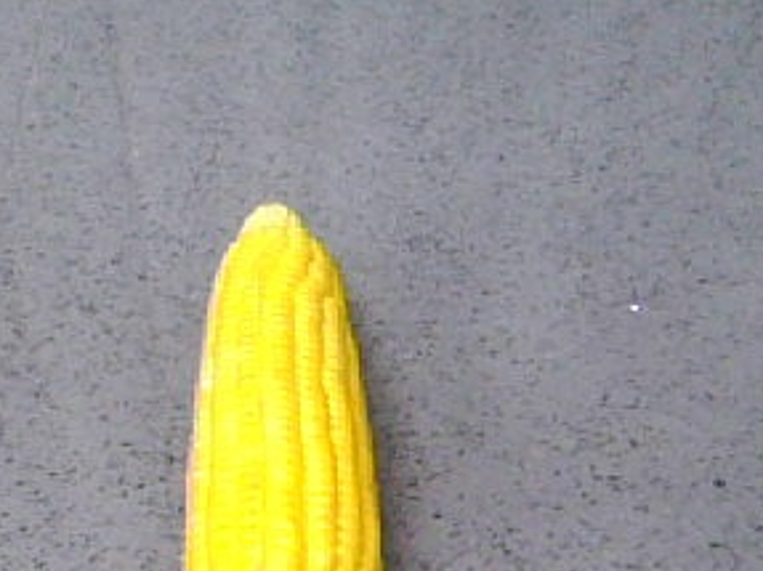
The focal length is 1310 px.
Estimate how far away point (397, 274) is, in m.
0.464
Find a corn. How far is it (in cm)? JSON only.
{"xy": [283, 500], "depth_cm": 32.8}
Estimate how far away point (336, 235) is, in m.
0.481
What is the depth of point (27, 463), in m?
0.406
